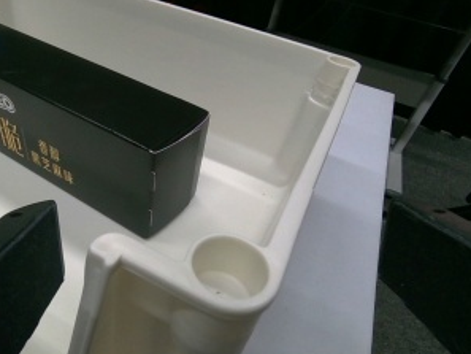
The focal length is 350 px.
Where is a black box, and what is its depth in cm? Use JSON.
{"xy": [53, 116], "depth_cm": 16.1}
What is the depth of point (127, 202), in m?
0.165
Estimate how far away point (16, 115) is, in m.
0.177
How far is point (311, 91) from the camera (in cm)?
21.2
